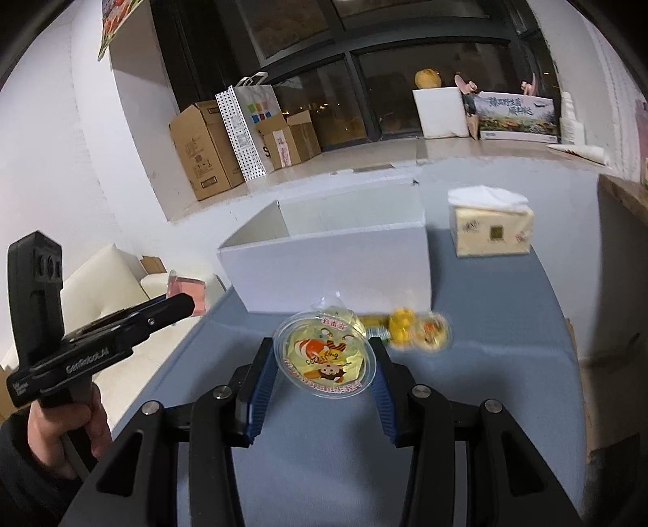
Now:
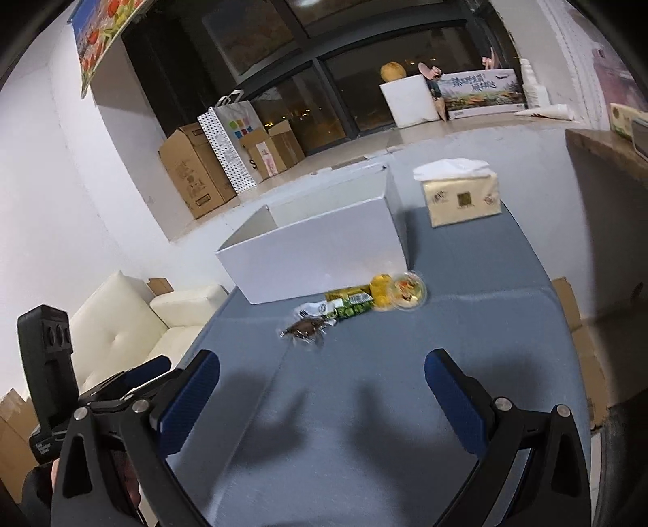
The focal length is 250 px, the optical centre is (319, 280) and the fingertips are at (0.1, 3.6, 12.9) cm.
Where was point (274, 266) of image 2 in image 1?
[280, 276]
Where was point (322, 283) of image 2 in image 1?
[329, 301]
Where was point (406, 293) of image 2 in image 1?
[429, 336]
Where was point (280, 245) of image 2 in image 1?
[290, 255]
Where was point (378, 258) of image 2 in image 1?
[399, 286]
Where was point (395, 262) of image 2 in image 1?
[417, 292]
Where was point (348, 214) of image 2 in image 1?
[376, 236]
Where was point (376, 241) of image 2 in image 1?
[400, 269]
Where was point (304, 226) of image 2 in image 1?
[322, 241]
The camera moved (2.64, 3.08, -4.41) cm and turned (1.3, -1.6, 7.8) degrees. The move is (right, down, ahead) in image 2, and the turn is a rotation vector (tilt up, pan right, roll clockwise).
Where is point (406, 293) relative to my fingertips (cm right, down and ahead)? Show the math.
In image 1: (429, 336)
Lens distortion: too large to triangulate
Depth ≈ 27.4 cm
Right of the camera ≈ 9.9 cm
Down from the camera ≈ 1.5 cm
From the fingertips = (right, down, depth) - fingertips = (9.9, 1.5, 27.4) - (0.1, 3.6, 12.9) = (9.8, -2.1, 14.5) cm
Would closing now pinch that exact spot? no
